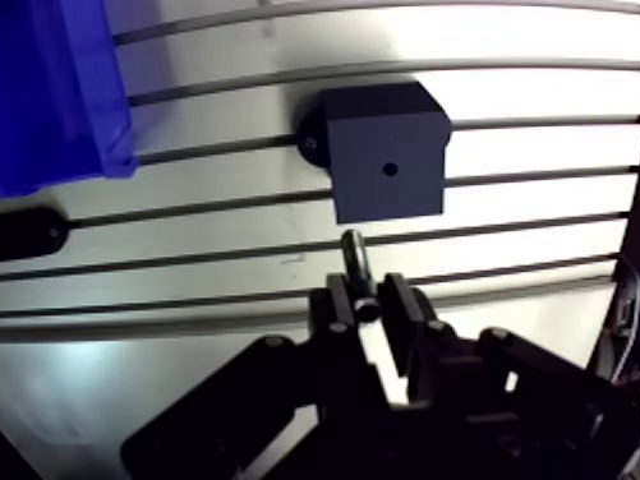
depth of the block at (385, 153):
30.4cm
the bolt at (355, 255) observed depth:
19.3cm
viewer distance to the spot at (360, 155):
30.3cm
distance camera to the spot at (337, 139):
29.6cm
viewer distance to the spot at (463, 245):
43.1cm
depth order the spot at (334, 118) vs the spot at (153, 367) - farther:
the spot at (153, 367)
shallower of the spot at (553, 225) and the spot at (183, 46):
the spot at (183, 46)
